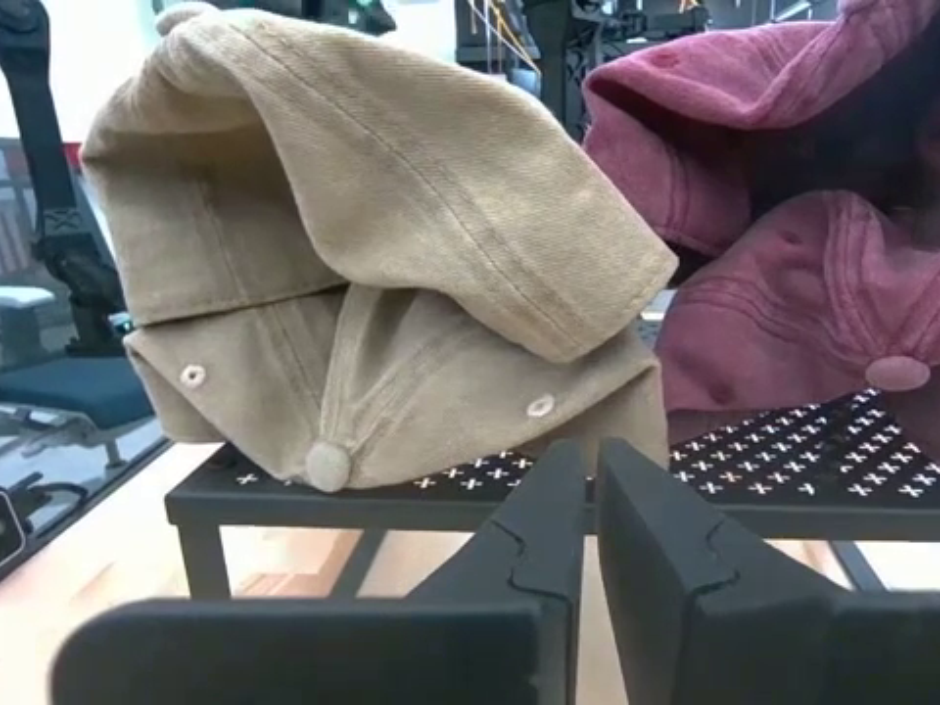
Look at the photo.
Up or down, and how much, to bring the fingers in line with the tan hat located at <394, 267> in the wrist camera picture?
Up by 1.4 centimetres.
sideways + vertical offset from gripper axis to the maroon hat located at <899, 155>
Right by 14.2 centimetres, then up by 4.1 centimetres.
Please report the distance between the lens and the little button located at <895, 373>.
About 23.0 centimetres.
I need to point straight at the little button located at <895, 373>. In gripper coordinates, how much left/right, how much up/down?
Right by 12.1 centimetres, then down by 3.1 centimetres.
